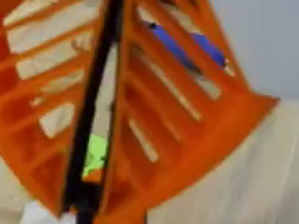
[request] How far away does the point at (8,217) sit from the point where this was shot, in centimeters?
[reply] 37.6 cm
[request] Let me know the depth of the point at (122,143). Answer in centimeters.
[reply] 13.2 cm
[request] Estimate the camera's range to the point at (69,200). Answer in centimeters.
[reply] 13.9 cm
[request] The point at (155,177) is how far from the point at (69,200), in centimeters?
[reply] 2.9 cm
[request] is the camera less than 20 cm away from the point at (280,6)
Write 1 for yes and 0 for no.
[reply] 1
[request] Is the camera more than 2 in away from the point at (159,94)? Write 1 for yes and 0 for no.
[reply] 1
